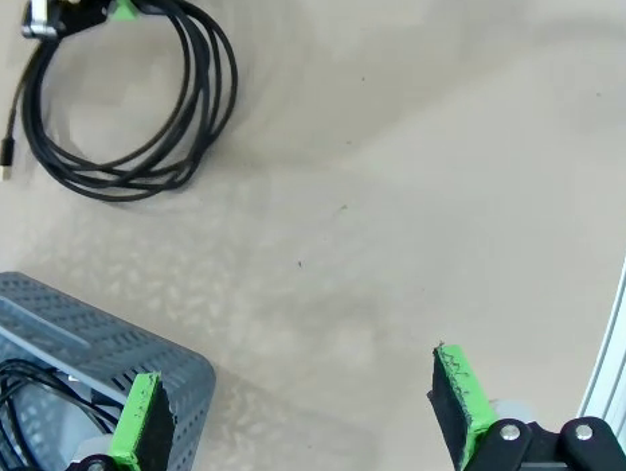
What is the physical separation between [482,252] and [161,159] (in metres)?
0.23

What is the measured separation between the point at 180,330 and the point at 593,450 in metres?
0.29

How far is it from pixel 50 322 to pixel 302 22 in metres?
0.26

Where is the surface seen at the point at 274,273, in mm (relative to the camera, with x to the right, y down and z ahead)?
(-25, 26, 322)

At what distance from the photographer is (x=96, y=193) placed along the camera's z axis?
33.1cm

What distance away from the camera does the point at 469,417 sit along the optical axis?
99mm

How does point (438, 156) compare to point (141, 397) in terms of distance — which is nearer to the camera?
point (141, 397)

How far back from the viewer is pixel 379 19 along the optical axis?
1.030 ft

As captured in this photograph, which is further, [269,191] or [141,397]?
[269,191]

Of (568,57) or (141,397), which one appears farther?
(568,57)

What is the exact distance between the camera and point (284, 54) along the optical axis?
0.32m

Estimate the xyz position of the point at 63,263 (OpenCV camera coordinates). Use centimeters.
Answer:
(-19.1, 2.2, 34.0)

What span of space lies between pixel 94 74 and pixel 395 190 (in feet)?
0.80

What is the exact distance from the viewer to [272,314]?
1.059 ft

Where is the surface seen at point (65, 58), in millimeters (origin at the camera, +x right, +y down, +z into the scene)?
(-200, -142, 339)

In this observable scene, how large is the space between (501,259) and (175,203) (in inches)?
8.89

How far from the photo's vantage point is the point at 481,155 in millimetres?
308

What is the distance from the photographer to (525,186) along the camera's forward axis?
1.001 feet

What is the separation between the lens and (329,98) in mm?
318

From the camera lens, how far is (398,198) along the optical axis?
31.4 cm

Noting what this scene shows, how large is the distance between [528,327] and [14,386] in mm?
393
